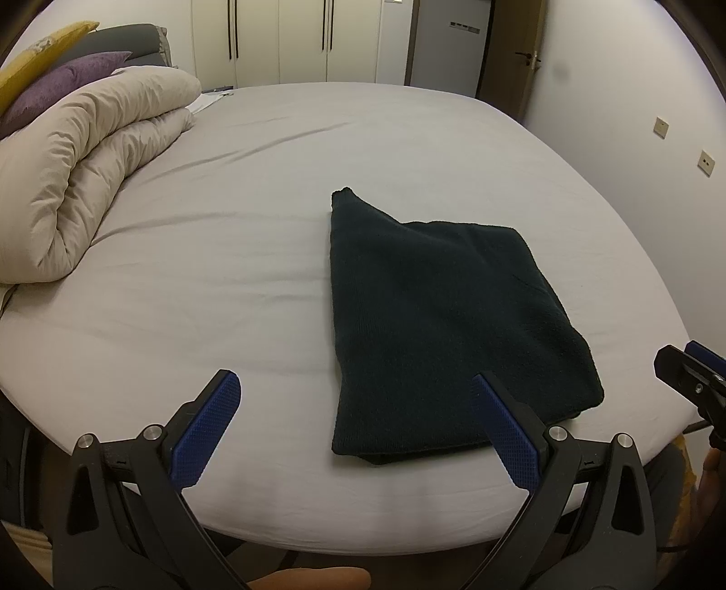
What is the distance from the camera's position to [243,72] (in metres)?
1.577

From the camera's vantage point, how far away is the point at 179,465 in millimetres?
56

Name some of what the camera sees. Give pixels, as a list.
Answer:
- rolled beige duvet (86, 182)
- grey bed sheet (236, 254)
- dark green knitted garment (436, 318)

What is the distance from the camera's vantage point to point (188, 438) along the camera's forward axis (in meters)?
0.063
